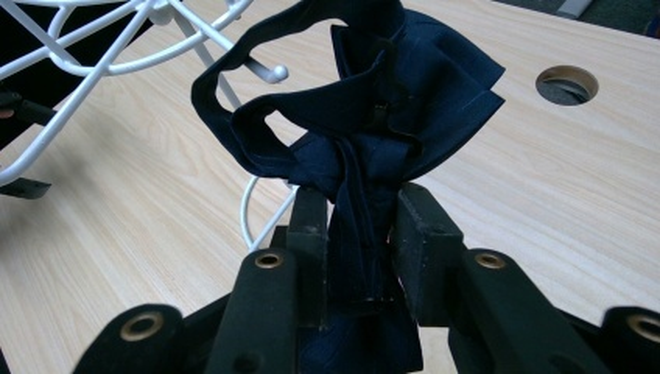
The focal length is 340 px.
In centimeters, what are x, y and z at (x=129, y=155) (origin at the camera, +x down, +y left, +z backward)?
(-3.7, 23.7, -40.0)

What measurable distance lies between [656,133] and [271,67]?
0.375 m

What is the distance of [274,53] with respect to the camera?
42.4 centimetres

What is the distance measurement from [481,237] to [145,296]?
295 mm

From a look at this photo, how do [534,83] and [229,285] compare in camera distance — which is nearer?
[229,285]

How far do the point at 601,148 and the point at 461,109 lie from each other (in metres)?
0.258

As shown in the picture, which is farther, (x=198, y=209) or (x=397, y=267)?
(x=198, y=209)

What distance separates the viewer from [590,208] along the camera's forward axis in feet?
0.834

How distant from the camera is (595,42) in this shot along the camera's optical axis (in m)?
0.322

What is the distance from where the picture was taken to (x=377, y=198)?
0.309ft

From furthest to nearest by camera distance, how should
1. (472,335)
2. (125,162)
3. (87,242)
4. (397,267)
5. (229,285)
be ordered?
(125,162) → (87,242) → (229,285) → (397,267) → (472,335)

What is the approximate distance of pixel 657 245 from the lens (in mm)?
233

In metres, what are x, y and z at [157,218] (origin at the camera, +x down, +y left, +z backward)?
(0.033, 0.175, -0.344)

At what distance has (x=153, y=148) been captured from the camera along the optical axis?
0.396 m

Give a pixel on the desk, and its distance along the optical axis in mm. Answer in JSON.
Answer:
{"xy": [567, 84], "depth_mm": 320}

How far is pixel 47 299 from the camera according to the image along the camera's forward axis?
330 mm

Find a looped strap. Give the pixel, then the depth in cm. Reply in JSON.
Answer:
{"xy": [366, 133], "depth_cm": 9.3}

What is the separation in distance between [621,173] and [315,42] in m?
0.334

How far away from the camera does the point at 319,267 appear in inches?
2.96
